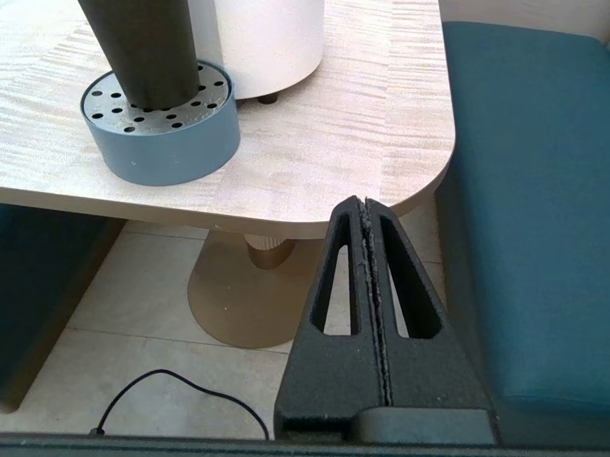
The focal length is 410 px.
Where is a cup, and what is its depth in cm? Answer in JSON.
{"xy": [141, 47], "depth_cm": 28.5}
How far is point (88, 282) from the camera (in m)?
1.093
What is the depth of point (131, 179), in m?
0.330
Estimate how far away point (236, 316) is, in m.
1.063
